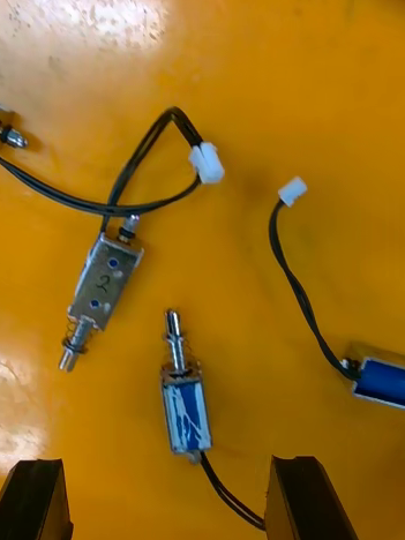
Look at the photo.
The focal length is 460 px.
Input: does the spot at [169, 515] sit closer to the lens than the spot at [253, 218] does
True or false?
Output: false
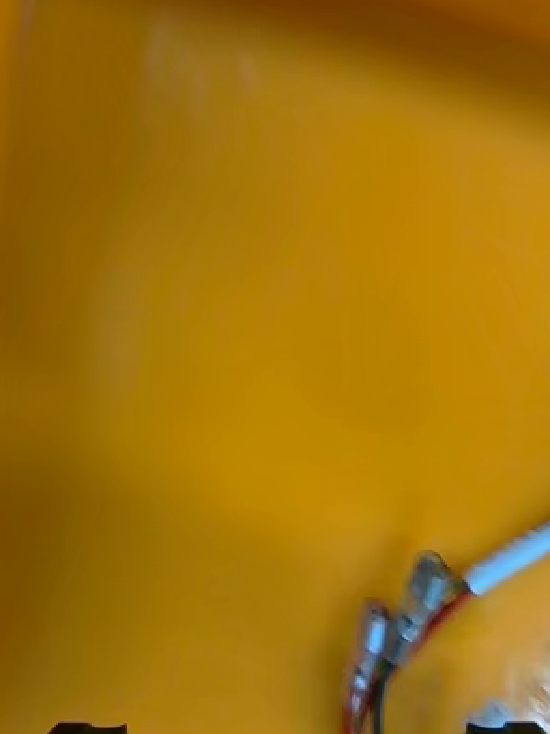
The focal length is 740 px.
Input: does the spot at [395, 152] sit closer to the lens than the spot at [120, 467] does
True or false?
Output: true
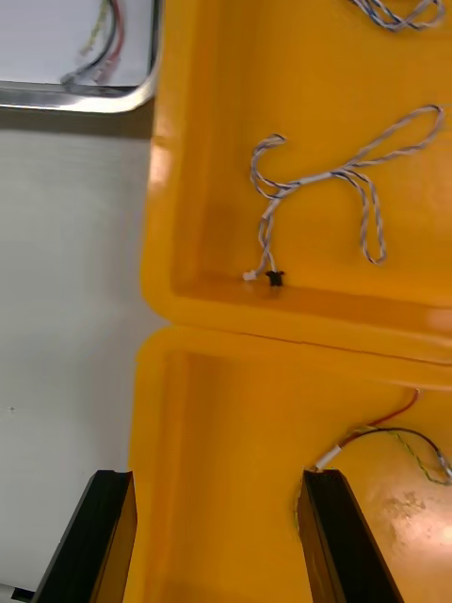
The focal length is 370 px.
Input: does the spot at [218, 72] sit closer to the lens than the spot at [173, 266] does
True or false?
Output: false
